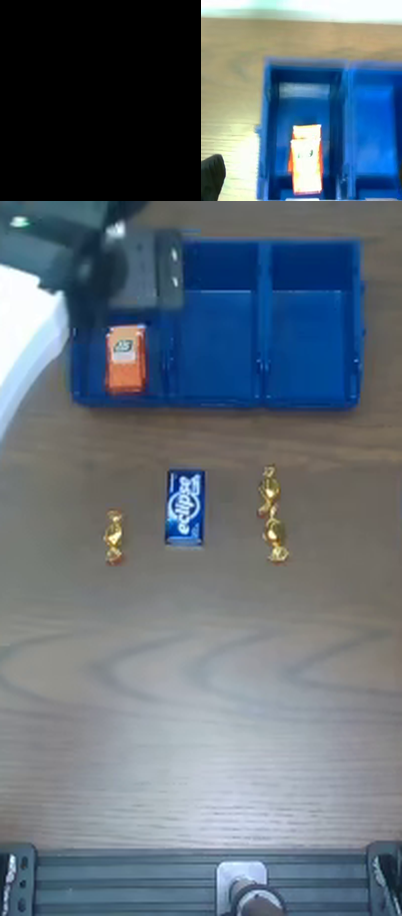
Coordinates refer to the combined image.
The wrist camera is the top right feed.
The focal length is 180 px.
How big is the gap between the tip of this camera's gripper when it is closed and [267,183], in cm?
11.5

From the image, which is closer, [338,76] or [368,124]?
[338,76]

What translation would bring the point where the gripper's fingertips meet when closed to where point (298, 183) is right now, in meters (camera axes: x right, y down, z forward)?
(-0.008, 0.064, 0.121)

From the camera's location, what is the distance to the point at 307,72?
0.226 m

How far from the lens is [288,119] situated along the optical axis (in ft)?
0.918

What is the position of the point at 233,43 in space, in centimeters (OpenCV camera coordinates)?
(-11.4, -9.5, 30.7)

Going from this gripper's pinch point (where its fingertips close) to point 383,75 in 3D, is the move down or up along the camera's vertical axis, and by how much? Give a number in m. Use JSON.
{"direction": "up", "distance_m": 0.070}

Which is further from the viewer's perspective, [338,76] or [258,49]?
[258,49]

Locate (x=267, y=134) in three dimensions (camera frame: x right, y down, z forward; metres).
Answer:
(-0.037, 0.038, 0.200)

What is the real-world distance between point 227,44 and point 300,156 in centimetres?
22.0

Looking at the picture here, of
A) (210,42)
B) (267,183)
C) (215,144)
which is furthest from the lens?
(210,42)

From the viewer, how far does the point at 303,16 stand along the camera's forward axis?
316mm

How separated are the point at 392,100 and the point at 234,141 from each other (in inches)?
10.11

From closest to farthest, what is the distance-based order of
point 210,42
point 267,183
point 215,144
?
point 267,183 → point 215,144 → point 210,42

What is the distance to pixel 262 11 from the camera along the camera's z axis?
1.024ft

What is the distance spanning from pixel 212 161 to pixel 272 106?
0.139 meters

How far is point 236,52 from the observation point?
11.97 inches

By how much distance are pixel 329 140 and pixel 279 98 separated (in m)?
0.100

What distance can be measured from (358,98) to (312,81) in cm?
8.3

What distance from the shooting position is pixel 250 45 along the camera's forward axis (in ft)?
1.008

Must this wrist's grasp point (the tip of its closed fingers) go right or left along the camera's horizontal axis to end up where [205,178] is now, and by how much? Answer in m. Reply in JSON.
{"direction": "left", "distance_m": 0.049}

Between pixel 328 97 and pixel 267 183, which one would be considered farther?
pixel 328 97

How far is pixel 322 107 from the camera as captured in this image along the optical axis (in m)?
0.286

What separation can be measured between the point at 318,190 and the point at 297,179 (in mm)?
31

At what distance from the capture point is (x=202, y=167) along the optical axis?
0.276ft

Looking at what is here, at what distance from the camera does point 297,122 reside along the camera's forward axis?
0.916ft

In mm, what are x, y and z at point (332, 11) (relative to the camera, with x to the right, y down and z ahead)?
(54, -154, 311)
